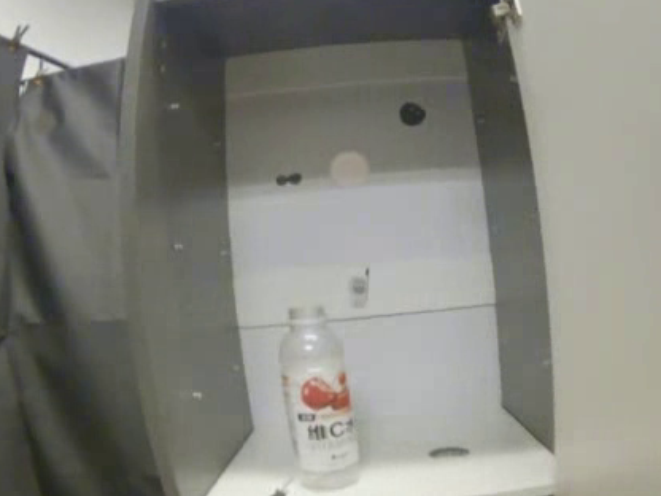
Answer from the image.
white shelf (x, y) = (396, 484)
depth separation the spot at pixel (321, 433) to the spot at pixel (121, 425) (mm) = 681
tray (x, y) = No tray in this image
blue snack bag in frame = No
